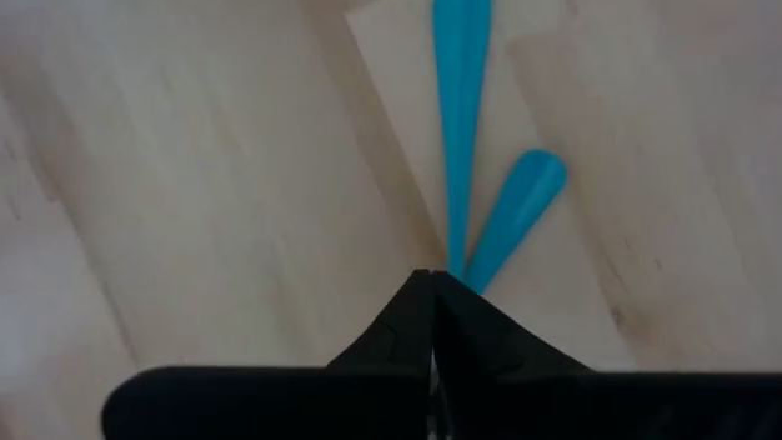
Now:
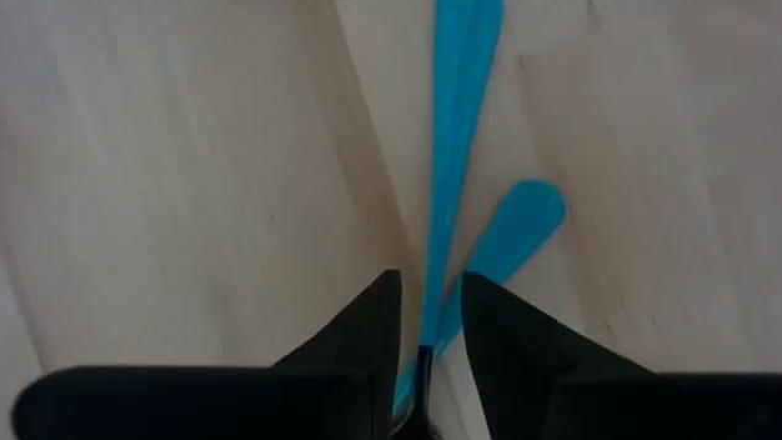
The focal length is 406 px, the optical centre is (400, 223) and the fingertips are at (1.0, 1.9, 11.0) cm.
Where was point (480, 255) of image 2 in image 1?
[495, 221]
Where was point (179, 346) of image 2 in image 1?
[242, 329]
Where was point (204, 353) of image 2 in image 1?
[265, 333]
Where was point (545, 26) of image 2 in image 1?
[529, 16]
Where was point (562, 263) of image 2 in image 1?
[569, 219]
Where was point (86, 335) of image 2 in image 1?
[163, 321]
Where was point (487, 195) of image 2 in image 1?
[496, 169]
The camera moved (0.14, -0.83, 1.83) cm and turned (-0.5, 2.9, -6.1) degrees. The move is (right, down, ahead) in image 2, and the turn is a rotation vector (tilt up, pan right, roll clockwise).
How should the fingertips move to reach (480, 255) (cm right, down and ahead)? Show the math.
Match in image 1: (495, 221)
Lens distortion: small
Without the rotation = (495, 221) rotated by (0.5, -2.9, 6.1) degrees = (473, 226)
Shift in y = 226 − 255 = -29 px
Pixels from centre = 226 − 223 = 3 px
Depth = (focal length × move down − pixels from centre × move ahead) / shift = (406 × (-0.83) − 3 × 1.83) / (-29) = (-336.98 − 5.49) / (-29) = -342.47 / (-29) = 11.8 cm
Right of the camera = (x − centre x) × depth / focal length = (480 − 400) × 11.8 / 406 = 2.3 cm
Down from the camera = (y − centre y) × depth / focal length = (255 − 223) × 11.8 / 406 = 0.9 cm
Offset = (right, down, depth) − fingertips = (2.3, 0.9, 11.8) − (1.0, 1.9, 11.0) = (1.3, -1.0, 0.8) cm
Between the fingers? maybe
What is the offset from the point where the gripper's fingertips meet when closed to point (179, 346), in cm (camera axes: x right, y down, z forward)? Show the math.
Match in image 1: (242, 329)
Lens distortion: small
Without the rotation = (242, 329) rotated by (0.5, -2.9, 6.1) degrees = (208, 309)
Shift in y = 309 − 346 = -37 px
Pixels from centre = 309 − 223 = 86 px
Depth = (focal length × move down − pixels from centre × move ahead) / shift = (406 × (-0.83) − 86 × 1.83) / (-37) = (-336.98 − 157.38) / (-37) = -494.36 / (-37) = 13.4 cm
Right of the camera = (x − centre x) × depth / focal length = (179 − 400) × 13.4 / 406 = -7.3 cm
Down from the camera = (y − centre y) × depth / focal length = (346 − 223) × 13.4 / 406 = 4.1 cm
Offset = (right, down, depth) − fingertips = (-7.3, 4.1, 13.4) − (1.0, 1.9, 11.0) = (-8.3, 2.2, 2.4) cm
Between the fingers? no
